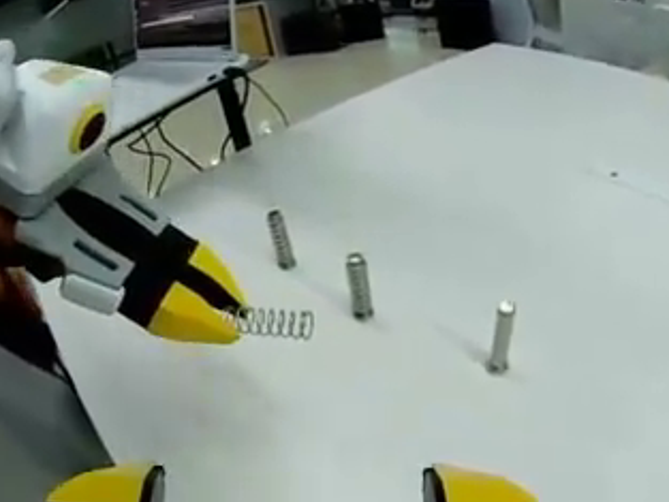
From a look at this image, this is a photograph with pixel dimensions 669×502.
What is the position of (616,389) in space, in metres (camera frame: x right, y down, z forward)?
(0.199, 0.091, 0.260)

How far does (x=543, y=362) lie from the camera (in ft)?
0.959

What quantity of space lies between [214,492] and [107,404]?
12.9 centimetres

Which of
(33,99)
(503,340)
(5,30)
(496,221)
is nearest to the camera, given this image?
(33,99)

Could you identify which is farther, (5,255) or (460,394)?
(460,394)

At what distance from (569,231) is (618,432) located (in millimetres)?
223

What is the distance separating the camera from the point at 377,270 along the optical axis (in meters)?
0.404

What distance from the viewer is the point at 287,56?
472.4cm

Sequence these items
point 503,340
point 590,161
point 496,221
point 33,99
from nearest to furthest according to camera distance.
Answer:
point 33,99 → point 503,340 → point 496,221 → point 590,161

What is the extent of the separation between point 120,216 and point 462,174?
0.406 metres

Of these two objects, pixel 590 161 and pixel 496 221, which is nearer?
pixel 496 221

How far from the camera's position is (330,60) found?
436.4 centimetres

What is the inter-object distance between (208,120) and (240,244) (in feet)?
10.582

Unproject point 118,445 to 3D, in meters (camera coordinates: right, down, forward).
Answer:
(-0.155, 0.142, 0.282)

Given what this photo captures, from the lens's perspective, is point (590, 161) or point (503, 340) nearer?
point (503, 340)

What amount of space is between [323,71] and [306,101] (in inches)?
35.42

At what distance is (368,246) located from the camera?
433 mm

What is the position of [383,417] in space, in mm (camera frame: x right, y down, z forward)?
(34, 107, 279)

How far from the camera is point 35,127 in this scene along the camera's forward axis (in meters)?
0.161

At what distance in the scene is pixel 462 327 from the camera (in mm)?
332

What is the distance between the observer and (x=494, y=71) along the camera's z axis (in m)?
0.877

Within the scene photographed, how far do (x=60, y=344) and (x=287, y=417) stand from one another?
0.835 ft

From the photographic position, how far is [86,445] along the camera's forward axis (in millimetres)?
295
